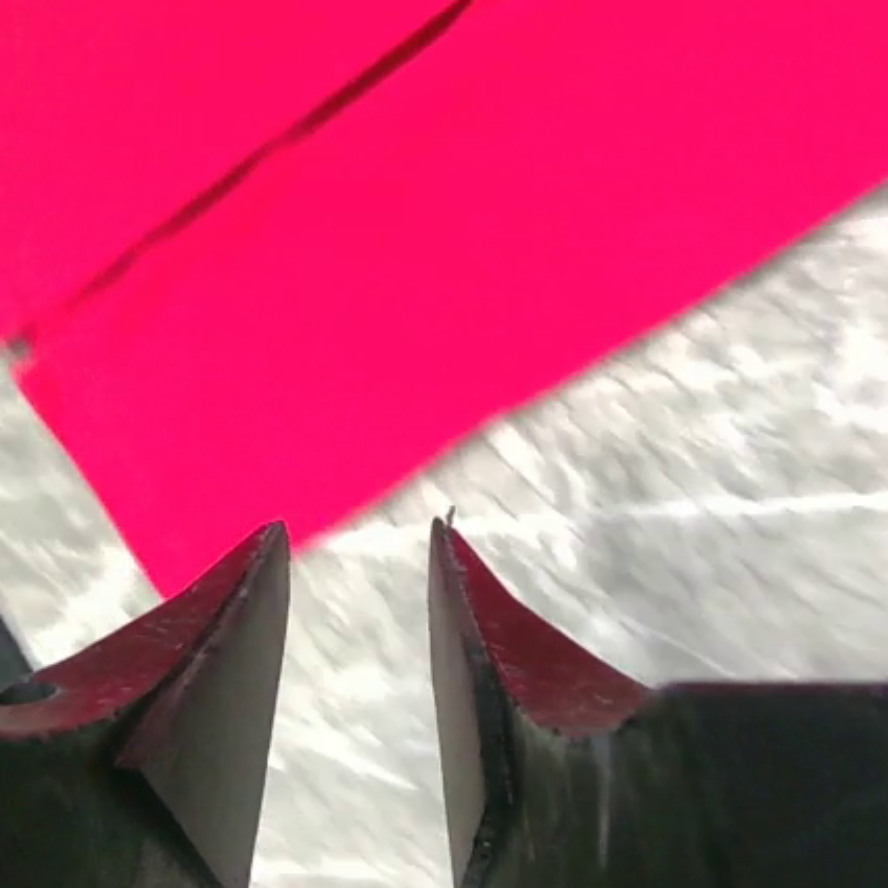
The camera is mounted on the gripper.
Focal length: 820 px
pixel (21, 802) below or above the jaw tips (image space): below
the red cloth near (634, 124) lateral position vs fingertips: right by 7.6 centimeters
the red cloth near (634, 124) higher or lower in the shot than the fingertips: higher
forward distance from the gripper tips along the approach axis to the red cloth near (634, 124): 14.1 centimeters
